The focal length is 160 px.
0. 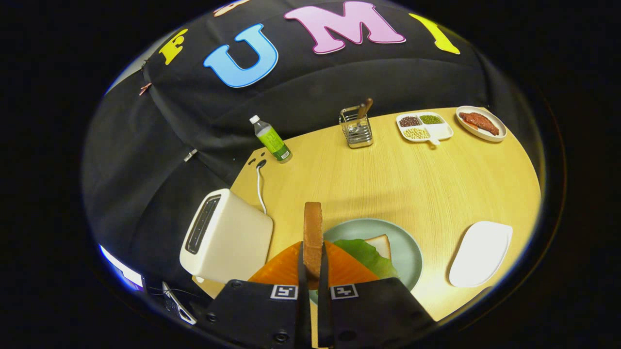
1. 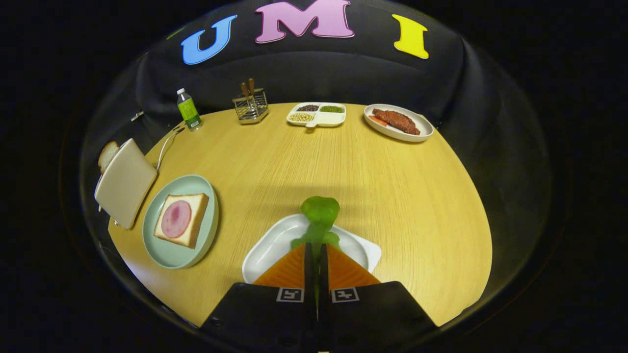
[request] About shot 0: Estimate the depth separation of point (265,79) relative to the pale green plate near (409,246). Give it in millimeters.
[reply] 285 mm.
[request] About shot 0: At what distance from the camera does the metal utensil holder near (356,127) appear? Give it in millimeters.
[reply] 395 mm.
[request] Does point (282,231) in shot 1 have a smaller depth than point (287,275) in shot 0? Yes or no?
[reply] No.
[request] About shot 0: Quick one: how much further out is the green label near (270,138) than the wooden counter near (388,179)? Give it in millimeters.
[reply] 171 mm.
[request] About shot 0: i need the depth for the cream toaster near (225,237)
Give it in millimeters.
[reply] 230 mm.
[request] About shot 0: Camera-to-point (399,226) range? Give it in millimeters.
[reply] 224 mm.
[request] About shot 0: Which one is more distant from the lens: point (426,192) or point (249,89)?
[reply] Point (249,89).
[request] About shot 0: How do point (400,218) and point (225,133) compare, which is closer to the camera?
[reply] Point (400,218).
